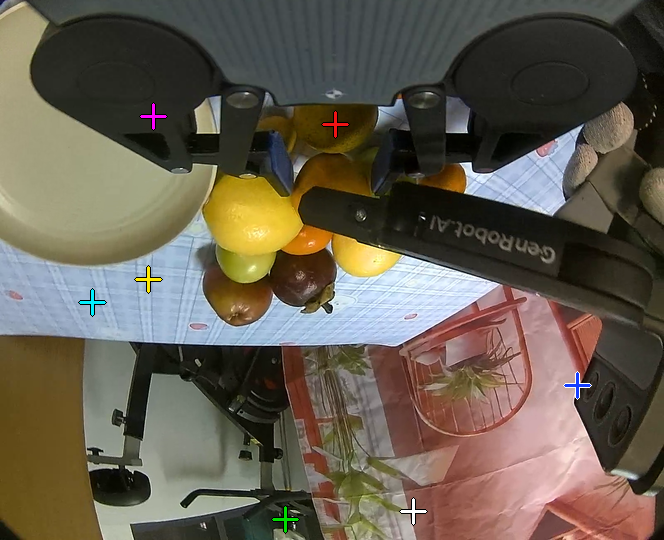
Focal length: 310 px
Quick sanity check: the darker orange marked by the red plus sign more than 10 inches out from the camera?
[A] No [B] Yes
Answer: A
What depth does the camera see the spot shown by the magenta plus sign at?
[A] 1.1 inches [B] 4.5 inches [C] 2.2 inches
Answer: C
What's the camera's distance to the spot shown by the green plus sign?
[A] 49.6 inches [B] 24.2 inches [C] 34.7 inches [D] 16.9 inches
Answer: A
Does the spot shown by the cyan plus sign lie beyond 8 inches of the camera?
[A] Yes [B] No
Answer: A
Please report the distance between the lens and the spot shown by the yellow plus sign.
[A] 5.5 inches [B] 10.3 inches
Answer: B
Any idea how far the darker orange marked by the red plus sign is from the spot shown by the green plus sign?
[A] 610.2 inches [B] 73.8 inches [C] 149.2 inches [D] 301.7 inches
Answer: B
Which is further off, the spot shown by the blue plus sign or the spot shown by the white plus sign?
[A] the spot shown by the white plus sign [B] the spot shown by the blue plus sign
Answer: A
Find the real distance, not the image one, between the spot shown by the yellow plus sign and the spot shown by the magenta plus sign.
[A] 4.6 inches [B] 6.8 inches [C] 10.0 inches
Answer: C
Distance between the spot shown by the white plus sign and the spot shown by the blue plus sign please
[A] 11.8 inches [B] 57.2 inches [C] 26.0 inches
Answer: C
